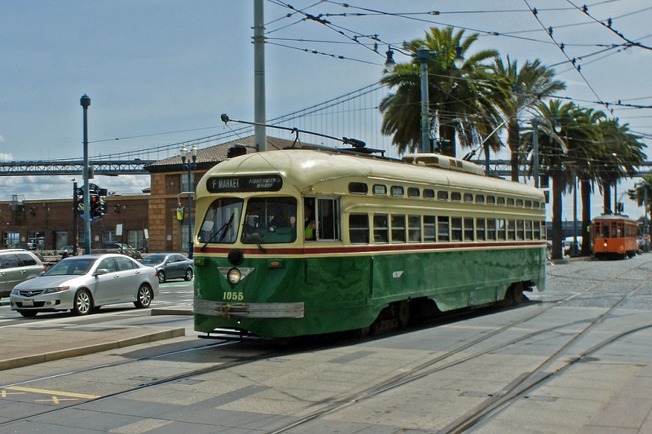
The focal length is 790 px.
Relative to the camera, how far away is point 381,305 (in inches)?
524

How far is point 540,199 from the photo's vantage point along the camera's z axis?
22.0 metres

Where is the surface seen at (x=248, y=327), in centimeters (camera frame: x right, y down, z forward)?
(-114, 164, 1177)

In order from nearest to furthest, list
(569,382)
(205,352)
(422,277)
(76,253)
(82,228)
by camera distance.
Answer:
(569,382), (205,352), (422,277), (76,253), (82,228)

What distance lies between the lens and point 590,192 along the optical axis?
63.3 m

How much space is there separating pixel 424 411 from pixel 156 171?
62.8 meters

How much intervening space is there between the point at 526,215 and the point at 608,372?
10.8m

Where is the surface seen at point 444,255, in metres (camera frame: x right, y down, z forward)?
(2.33, 0.76, 15.64)

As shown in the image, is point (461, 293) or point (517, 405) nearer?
point (517, 405)

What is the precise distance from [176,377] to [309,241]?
10.1 ft

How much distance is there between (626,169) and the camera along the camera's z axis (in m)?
62.5

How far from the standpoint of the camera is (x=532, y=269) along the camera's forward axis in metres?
20.9

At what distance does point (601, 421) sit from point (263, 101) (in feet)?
34.3

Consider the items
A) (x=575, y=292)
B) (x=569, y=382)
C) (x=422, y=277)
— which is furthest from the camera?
(x=575, y=292)

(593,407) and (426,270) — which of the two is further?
(426,270)

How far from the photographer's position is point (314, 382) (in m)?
9.62

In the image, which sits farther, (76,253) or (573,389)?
(76,253)

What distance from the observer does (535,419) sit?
24.8 feet

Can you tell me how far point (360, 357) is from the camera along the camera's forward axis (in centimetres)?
1147

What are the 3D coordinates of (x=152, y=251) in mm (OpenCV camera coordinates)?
(-14921, 2984, 68438)

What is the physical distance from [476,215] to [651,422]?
10.2m

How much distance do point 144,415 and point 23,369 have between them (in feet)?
12.0

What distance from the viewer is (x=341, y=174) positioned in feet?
41.6
